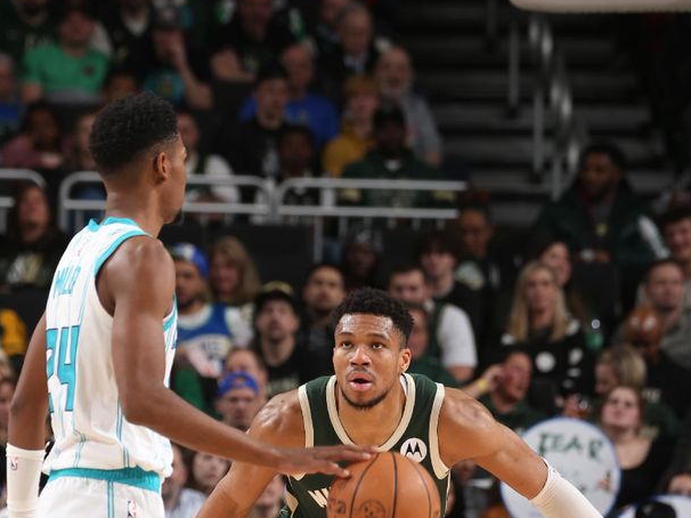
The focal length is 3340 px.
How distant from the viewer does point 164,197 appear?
8864 millimetres

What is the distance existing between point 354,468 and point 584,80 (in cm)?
1669

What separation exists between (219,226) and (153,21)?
2.93m

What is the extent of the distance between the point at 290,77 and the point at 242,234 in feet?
8.21

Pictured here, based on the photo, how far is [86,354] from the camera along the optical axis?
335 inches

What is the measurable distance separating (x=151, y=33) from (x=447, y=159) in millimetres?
2419

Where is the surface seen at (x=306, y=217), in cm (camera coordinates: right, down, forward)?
(-25, -27, 2138)

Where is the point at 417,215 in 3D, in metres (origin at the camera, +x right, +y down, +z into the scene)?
(0.46, -0.28, 21.10)

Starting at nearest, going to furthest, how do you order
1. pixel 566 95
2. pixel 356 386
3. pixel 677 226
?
pixel 356 386
pixel 677 226
pixel 566 95

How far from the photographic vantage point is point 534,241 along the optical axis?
792 inches

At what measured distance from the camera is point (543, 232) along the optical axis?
68.1 feet

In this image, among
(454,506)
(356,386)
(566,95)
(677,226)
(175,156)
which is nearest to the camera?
(175,156)

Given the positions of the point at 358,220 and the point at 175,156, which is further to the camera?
the point at 358,220

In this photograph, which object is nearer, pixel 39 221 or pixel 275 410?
pixel 275 410

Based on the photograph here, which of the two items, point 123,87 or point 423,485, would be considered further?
point 123,87

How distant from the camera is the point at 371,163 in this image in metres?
21.5

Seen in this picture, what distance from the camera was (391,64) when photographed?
22763 millimetres

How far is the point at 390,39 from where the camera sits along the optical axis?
24.7m

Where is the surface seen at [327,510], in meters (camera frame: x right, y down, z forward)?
(-0.05, 0.77, 10.21)

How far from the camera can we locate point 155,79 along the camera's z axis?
22.3 m

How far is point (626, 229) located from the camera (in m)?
20.8

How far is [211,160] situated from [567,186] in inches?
134

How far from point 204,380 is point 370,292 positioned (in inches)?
283
